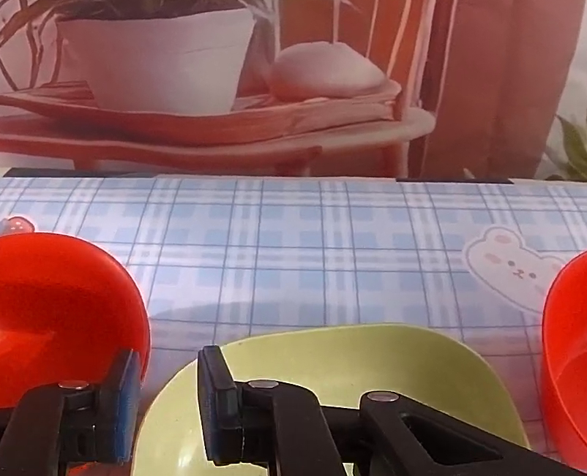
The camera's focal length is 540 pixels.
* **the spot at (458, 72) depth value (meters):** 0.422
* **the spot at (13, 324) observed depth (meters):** 0.228
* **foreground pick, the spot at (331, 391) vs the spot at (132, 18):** spot at (331, 391)
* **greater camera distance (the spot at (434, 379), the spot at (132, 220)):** spot at (132, 220)
